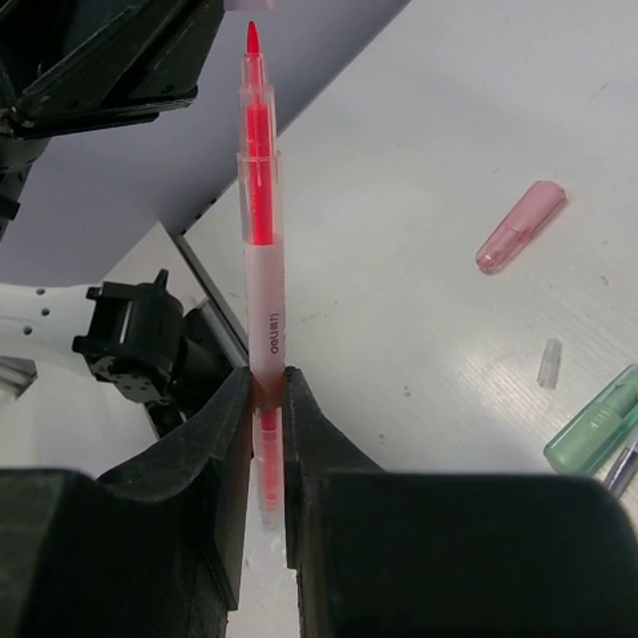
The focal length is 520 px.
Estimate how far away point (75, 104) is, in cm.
14.1
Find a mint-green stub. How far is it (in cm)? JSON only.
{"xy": [602, 419], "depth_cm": 31.3}
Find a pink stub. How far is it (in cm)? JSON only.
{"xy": [523, 226], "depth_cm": 40.3}
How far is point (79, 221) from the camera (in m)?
0.67
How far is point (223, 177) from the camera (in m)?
0.72
